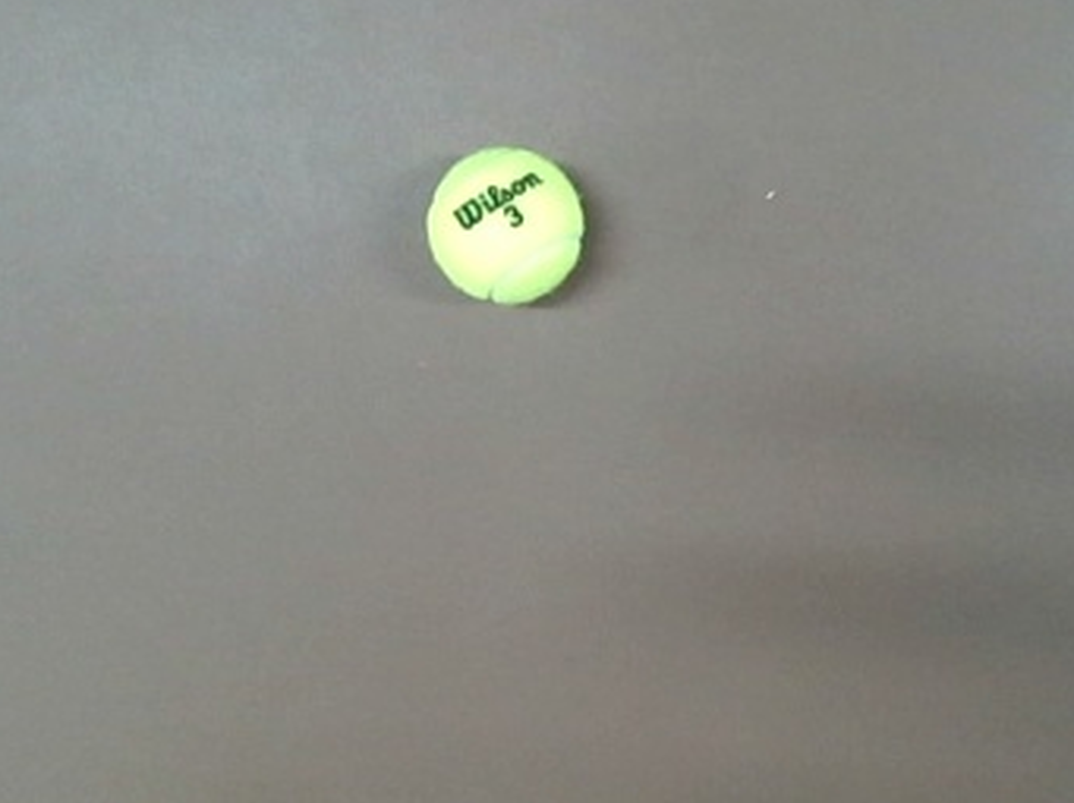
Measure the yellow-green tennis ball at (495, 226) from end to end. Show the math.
Actual size ≈ 6.7 cm
Opposite edges: (429, 226), (584, 226)
Size in pixels = 584 − 429 = 155 px
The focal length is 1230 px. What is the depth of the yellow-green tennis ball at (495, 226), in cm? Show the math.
Distance from the camera = focal length × actual size / size in pixels = 1230 × 6.7 / 155 = 53.2 cm
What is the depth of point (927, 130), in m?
0.567
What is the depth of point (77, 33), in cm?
56.7
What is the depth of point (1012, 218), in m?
0.573
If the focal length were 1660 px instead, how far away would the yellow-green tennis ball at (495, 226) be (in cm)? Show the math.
Distance from the camera = focal length × actual size / size in pixels = 1660 × 6.7 / 155 = 71.8 cm
